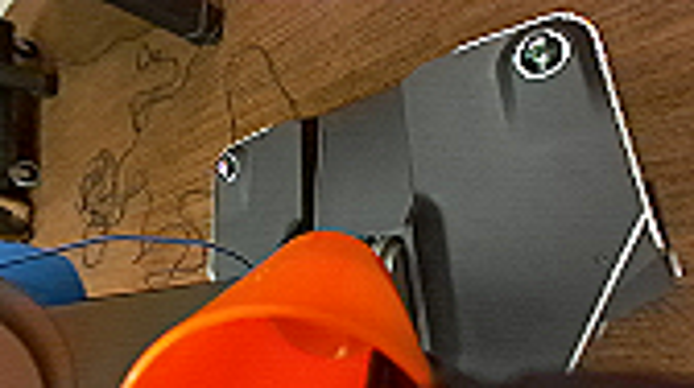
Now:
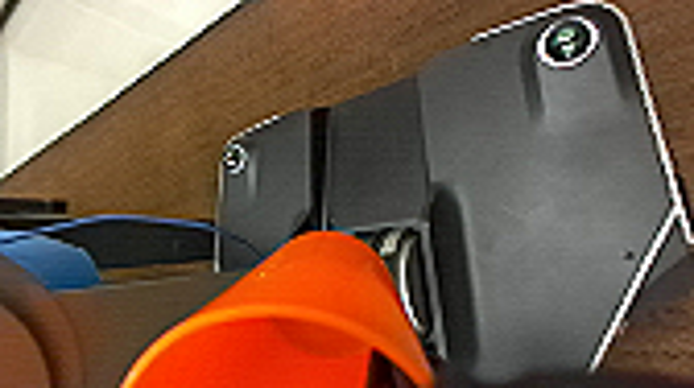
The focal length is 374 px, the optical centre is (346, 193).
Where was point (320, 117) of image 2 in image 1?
[310, 128]
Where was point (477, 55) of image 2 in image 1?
[457, 67]
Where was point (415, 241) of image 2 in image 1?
[398, 249]
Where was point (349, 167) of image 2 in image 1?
[338, 175]
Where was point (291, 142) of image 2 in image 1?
[281, 152]
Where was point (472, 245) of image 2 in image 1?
[455, 251]
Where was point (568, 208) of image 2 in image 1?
[543, 215]
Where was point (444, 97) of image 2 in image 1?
[426, 107]
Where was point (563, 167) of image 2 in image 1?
[539, 175]
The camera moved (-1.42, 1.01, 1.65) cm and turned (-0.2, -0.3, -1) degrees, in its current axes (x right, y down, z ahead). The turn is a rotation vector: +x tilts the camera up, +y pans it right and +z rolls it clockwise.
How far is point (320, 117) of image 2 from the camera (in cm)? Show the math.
In image 1: (310, 128)
Lens distortion: small
Without the rotation = (310, 128) rotated by (0.2, 0.3, 1) degrees = (313, 126)
Parallax in y = 126 - 117 = 9 px, too small to triangulate
Estimated depth ≈ 64.5 cm
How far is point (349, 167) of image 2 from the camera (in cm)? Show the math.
In image 1: (338, 175)
Lens distortion: small
Without the rotation = (338, 175) rotated by (0.2, 0.3, 1) degrees = (340, 174)
Parallax in x = 340 - 349 = -9 px, too small to triangulate
Estimated depth ≈ 60.6 cm
